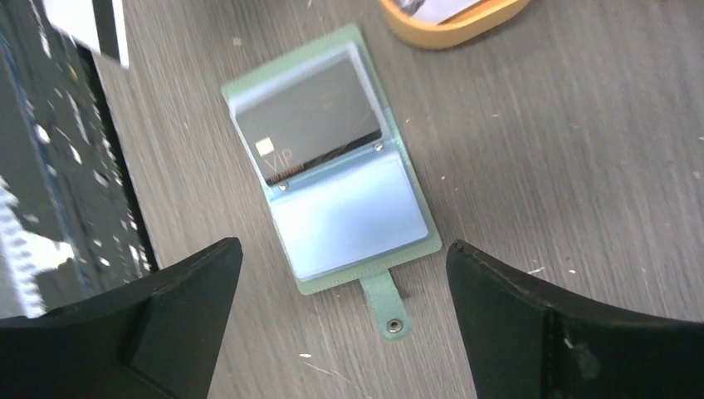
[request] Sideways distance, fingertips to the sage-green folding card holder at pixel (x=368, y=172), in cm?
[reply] 1.7 centimetres to the right
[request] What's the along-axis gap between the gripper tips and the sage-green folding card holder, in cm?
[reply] Approx. 8.3 centimetres
